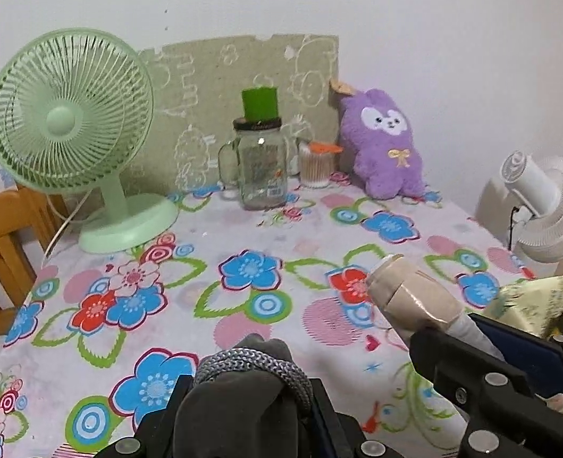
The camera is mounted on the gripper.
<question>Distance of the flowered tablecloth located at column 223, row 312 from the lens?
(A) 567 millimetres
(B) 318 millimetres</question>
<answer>B</answer>
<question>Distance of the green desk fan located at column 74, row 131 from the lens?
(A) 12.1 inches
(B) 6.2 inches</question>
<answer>A</answer>
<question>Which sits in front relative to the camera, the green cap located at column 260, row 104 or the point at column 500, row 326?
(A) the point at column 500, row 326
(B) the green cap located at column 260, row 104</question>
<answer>A</answer>
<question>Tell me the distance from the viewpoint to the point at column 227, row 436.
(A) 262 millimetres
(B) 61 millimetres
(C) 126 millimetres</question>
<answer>B</answer>
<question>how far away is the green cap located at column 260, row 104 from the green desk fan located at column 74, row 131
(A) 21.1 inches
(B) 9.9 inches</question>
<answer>B</answer>
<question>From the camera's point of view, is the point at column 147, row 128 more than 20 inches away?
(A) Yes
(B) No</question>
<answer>B</answer>
